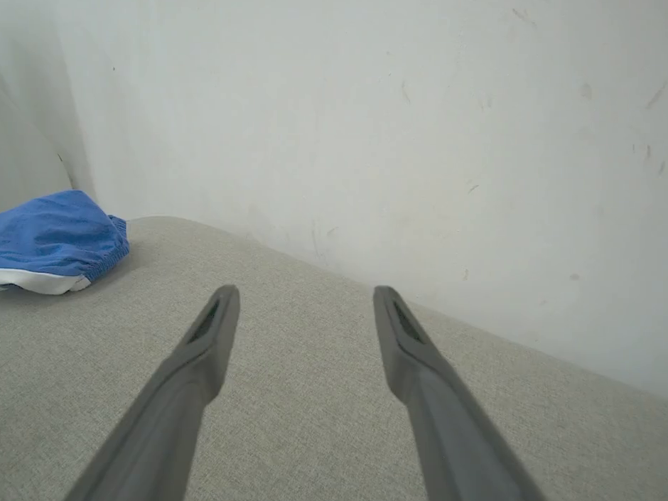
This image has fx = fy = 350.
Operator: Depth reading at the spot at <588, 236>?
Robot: 17.1 in
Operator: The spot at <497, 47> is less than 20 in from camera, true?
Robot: Yes
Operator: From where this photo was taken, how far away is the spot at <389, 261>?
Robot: 22.8 in
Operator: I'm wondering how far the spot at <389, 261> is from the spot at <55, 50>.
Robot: 36.3 in
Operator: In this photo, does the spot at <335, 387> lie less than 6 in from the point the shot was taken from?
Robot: No
